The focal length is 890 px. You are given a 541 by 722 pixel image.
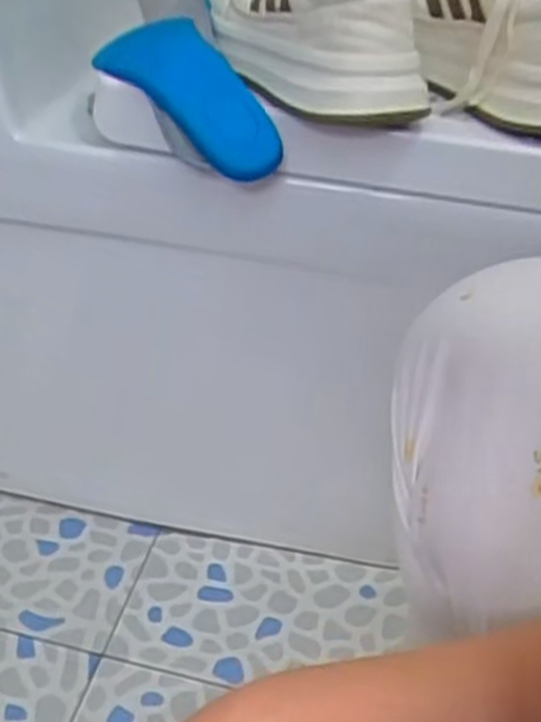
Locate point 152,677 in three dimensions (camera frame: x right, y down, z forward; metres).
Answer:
(-0.103, 0.277, 0.767)

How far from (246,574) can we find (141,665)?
5.93 inches

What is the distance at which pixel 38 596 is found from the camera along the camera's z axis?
827 millimetres

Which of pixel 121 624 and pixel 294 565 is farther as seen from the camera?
pixel 294 565

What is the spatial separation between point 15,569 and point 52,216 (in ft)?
1.154

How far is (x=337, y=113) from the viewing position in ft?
2.009

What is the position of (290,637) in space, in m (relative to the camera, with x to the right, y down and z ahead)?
(0.018, 0.255, 0.815)

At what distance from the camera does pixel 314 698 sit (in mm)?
277

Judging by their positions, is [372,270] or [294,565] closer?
[372,270]

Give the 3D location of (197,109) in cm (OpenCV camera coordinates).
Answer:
(-5.2, -17.7, 63.7)

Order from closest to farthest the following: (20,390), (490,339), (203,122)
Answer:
1. (490,339)
2. (203,122)
3. (20,390)

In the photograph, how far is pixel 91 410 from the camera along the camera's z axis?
2.939ft

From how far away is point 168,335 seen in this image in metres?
0.824

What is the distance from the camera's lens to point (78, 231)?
74.5 cm

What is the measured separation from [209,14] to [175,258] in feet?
0.638

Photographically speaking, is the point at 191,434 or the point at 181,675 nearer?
the point at 181,675

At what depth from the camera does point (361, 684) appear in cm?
28.3

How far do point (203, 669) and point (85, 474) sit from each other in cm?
25.7

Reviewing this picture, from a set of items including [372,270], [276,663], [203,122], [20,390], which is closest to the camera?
[203,122]

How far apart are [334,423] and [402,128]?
32.9 centimetres

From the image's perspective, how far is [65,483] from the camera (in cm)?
94.2

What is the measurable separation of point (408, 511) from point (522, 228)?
0.333 meters

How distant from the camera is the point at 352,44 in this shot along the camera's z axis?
59.9 cm
